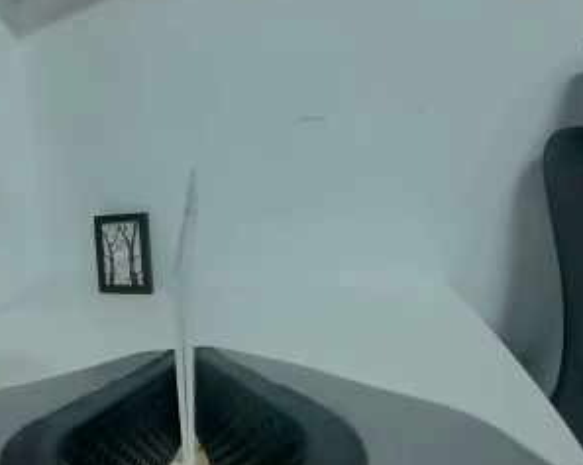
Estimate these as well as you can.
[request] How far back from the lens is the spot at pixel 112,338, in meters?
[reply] ~0.367 m
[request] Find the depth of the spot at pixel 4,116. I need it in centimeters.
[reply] ~37.5 cm
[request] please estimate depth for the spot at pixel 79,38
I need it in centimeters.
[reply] ~39.2 cm
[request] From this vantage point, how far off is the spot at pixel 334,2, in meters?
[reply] ~0.399 m
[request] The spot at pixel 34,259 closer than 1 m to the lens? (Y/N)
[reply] Y
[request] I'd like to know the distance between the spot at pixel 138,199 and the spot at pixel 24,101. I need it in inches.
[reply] ~13.9 in
